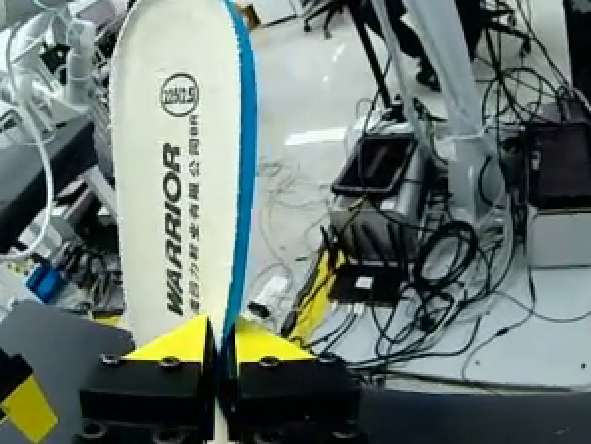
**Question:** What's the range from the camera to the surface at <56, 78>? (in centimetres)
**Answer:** Approximately 173.9 cm

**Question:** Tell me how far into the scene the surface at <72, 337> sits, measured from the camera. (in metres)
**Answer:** Approximately 0.509 m

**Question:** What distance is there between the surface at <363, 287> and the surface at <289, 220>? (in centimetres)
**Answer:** Approximately 63.3 cm

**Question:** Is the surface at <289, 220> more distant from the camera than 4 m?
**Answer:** No

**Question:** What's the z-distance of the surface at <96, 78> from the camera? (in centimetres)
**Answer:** Approximately 178.6 cm

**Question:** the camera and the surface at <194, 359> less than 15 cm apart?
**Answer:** Yes

